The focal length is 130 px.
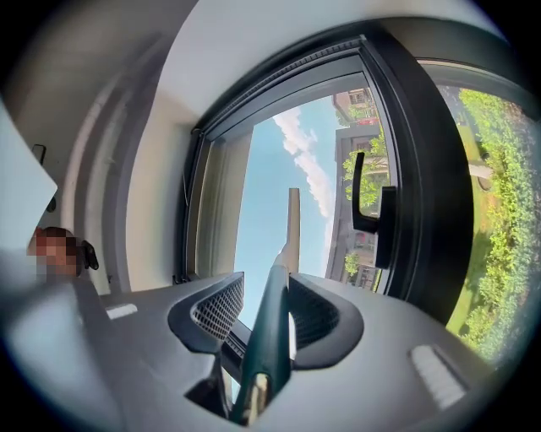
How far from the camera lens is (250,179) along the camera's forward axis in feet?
1.653

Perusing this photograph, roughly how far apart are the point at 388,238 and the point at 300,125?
394mm

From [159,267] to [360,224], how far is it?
83.1 centimetres

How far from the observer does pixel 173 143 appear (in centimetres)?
52.3

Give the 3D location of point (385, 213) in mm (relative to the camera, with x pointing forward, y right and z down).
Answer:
(126, 140, 1)

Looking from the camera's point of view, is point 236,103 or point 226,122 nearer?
point 236,103

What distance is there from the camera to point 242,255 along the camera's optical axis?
0.540 meters

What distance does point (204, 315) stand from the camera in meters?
0.052

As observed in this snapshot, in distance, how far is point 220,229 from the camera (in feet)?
2.060

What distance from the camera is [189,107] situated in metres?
0.395

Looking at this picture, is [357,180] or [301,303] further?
[357,180]

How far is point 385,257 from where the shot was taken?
0.396 feet

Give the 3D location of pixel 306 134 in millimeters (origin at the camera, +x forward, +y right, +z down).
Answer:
(352, 110, -240)

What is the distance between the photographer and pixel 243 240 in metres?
0.534

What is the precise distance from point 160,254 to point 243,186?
555 millimetres

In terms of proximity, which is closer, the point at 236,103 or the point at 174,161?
the point at 236,103

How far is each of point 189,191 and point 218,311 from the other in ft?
1.923
